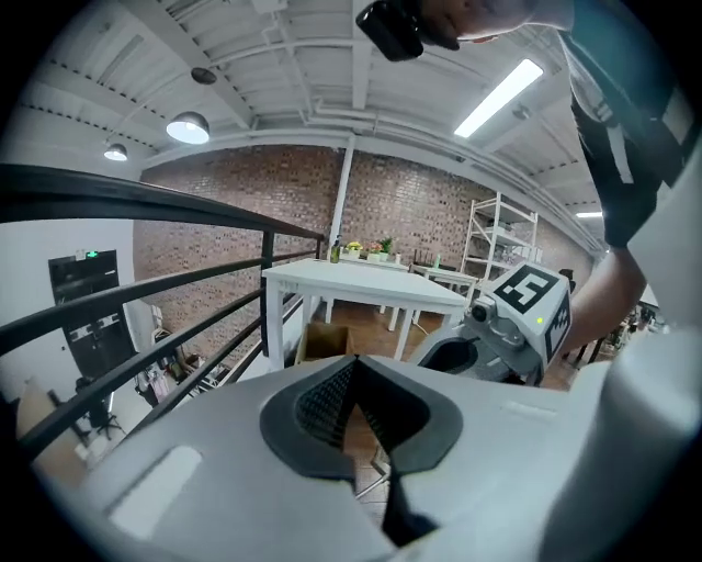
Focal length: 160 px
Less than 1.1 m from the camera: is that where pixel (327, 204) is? No
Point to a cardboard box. (323, 344)
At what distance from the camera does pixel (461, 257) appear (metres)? 2.40
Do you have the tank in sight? No
